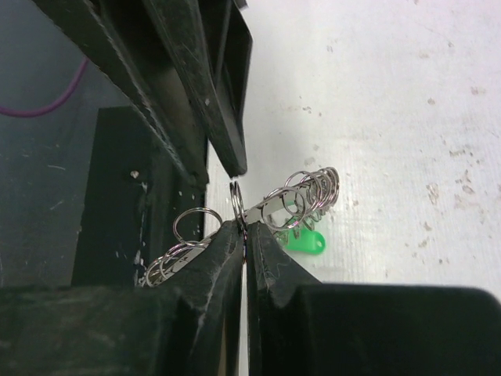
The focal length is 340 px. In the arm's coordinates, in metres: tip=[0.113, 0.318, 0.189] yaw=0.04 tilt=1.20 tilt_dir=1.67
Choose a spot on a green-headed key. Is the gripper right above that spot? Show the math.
Green-headed key: pixel (305, 242)
Going straight down, the gripper lands at: (273, 268)
Gap right in the image ≈ 0.031 m
Gap up in the image ≈ 0.023 m
Image right, in the arm's axes = (cos(yaw), sin(yaw)) = (cos(0.04), sin(0.04)) = (0.999, 0.040)
Image up, in the arm's axes = (-sin(yaw), cos(yaw)) = (-0.040, 0.999)
Move = gap right · image right + gap up · image up = 0.031 · (0.999, 0.040) + 0.023 · (-0.040, 0.999) = (0.030, 0.024) m
Target = tip + move = (0.113, 0.318) + (0.030, 0.024) = (0.143, 0.342) m
Length of the move = √(0.030² + 0.024²) = 0.038 m
Lined up (within 0.02 m)? 0.038 ≥ 0.02, so no
